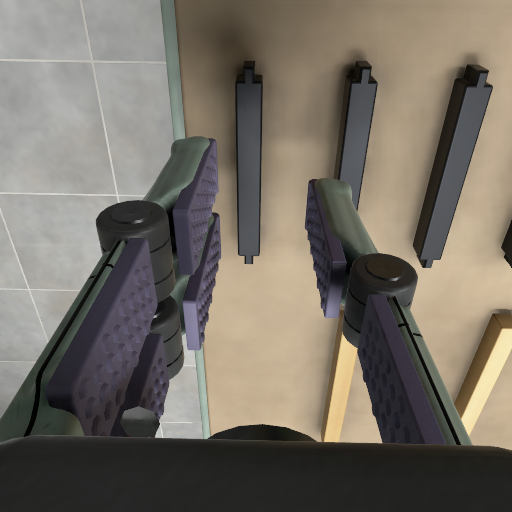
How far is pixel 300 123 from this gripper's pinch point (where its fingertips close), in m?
0.065

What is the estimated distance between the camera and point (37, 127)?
106.8cm

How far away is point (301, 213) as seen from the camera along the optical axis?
0.199 m

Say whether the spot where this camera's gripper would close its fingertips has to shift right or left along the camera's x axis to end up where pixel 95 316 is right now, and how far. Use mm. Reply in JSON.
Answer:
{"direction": "left", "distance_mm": 27}

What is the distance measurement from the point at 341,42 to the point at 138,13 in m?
0.924

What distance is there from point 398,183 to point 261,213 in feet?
0.201

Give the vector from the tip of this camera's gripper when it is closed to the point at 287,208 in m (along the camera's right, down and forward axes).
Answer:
(0.012, -0.014, 0.065)

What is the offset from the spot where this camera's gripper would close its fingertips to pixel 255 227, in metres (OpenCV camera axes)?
(-0.002, -0.004, 0.057)

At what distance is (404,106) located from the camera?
17.1cm

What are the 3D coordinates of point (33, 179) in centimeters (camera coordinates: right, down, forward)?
(-58.5, -20.1, 114.7)

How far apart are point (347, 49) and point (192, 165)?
8.5 centimetres

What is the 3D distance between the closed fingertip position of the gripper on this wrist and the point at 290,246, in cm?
7.8

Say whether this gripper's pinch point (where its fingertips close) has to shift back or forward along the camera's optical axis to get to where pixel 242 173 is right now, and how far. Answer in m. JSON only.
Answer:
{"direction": "forward", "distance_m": 0.043}

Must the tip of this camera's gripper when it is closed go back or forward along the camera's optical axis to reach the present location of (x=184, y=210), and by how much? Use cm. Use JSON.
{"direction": "back", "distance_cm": 3.6}

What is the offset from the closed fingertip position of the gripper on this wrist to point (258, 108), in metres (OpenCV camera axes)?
(-0.001, -0.046, 0.028)

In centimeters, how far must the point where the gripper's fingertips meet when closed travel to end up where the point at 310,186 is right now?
2.2

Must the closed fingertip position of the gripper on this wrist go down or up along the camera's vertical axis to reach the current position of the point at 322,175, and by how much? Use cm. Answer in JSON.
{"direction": "up", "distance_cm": 2.7}

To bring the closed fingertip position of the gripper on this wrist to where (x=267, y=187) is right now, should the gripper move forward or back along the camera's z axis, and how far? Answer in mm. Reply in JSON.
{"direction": "forward", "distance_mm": 59}

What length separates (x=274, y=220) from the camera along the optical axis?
201 millimetres

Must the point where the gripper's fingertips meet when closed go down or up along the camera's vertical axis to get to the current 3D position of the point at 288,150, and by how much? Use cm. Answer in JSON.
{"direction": "up", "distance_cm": 3.6}
